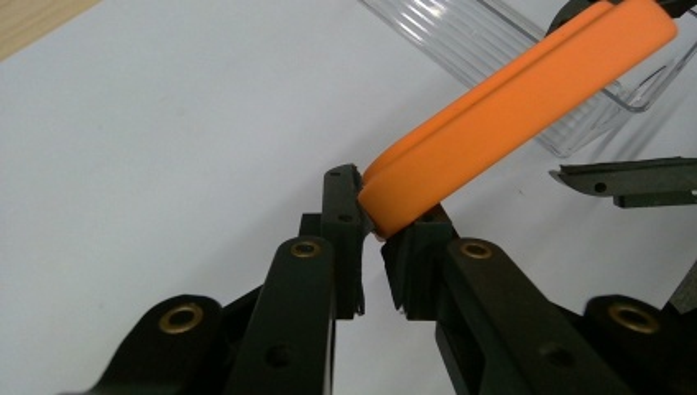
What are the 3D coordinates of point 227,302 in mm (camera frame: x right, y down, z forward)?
(-83, 71, 244)

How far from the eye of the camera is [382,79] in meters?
0.302

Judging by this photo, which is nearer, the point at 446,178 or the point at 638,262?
the point at 446,178

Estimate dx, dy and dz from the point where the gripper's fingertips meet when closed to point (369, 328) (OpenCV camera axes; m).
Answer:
(0.004, 0.086, 0.130)

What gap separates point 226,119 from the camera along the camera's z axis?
28.8cm

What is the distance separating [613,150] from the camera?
0.938ft

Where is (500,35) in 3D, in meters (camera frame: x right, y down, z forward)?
(0.136, -0.145, 0.317)

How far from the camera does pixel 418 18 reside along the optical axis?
321 mm

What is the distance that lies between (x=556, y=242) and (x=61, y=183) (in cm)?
37.3

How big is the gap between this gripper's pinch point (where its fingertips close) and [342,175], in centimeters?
1.5

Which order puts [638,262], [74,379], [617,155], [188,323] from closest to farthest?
1. [188,323]
2. [74,379]
3. [638,262]
4. [617,155]

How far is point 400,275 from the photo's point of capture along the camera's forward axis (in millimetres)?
91

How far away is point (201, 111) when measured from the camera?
0.289m

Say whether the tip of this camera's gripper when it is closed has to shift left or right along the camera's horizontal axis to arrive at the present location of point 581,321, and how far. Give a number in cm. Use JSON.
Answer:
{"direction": "right", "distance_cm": 3.2}

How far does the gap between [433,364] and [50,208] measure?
0.973 feet

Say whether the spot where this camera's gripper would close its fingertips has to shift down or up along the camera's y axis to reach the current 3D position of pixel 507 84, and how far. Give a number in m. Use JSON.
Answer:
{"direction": "up", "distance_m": 0.029}

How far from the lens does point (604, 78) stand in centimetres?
8.2

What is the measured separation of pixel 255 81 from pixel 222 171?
0.084 metres

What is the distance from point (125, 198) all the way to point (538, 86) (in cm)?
28.0

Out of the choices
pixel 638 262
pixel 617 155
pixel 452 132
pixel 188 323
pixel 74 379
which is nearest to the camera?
pixel 188 323

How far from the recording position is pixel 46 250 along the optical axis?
9.94 inches

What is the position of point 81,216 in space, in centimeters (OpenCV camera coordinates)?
(-19.7, 1.4, 26.1)

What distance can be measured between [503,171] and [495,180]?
0.010 meters

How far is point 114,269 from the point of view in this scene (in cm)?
25.0

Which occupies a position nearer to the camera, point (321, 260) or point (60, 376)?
point (321, 260)

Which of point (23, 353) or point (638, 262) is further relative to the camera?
point (638, 262)

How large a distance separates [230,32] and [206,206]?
16.1cm
